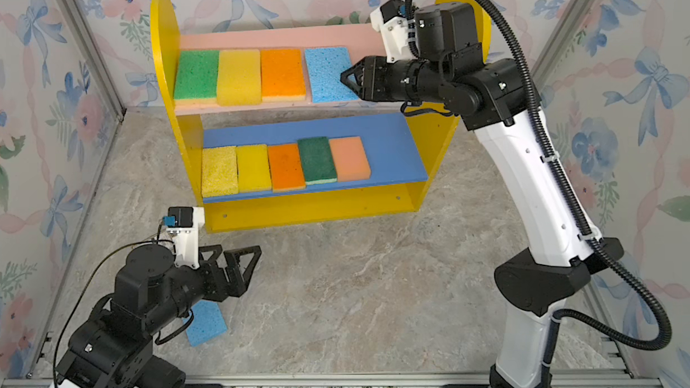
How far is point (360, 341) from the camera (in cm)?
83.2
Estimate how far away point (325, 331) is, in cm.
84.3
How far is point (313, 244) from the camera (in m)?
0.969
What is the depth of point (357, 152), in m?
0.923
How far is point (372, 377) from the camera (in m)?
0.803
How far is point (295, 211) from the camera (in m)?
1.012
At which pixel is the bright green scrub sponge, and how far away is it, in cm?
(196, 74), 68.7 cm
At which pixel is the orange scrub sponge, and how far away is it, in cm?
(285, 163), 91.0 cm
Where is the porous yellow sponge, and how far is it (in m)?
(219, 163), 0.911 m
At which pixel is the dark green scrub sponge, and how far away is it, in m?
(315, 153), 0.924 m
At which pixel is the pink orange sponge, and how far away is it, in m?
(351, 162), 0.911 m
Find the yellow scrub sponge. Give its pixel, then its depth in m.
(254, 160), 0.917 m
